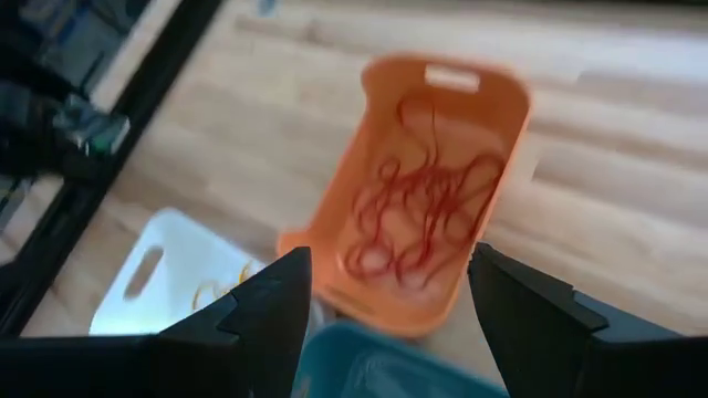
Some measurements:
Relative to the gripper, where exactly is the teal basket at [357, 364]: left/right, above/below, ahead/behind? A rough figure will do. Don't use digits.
One centimetre to the left, eighteen centimetres down, fourteen centimetres forward
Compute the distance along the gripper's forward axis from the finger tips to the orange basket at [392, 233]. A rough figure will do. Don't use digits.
Twenty-one centimetres
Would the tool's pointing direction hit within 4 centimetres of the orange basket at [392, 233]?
No
